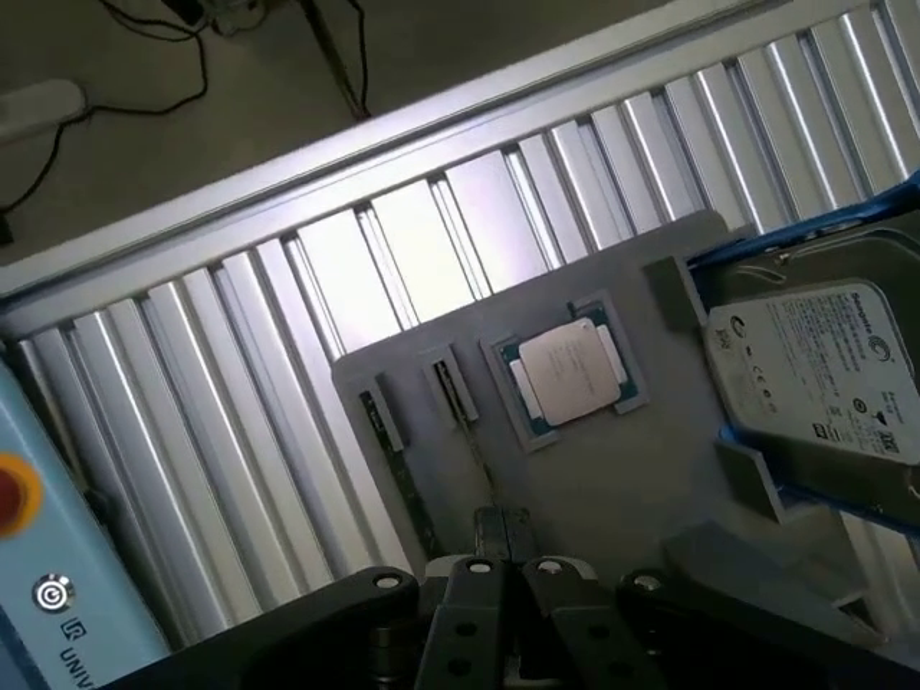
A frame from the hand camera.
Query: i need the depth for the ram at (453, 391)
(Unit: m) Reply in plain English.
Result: From the lens, the ram at (453, 391) is about 0.252 metres away.
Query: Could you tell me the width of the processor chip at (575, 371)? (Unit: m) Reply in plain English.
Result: To fit around the processor chip at (575, 371), the fingers should spread 0.038 metres.
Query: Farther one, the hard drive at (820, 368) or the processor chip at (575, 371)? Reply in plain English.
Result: Between the hard drive at (820, 368) and the processor chip at (575, 371), the object deeper in the scene is the processor chip.
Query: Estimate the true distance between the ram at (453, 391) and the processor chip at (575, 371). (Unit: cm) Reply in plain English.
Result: From the ram at (453, 391) to the processor chip at (575, 371) it is 5.8 centimetres.
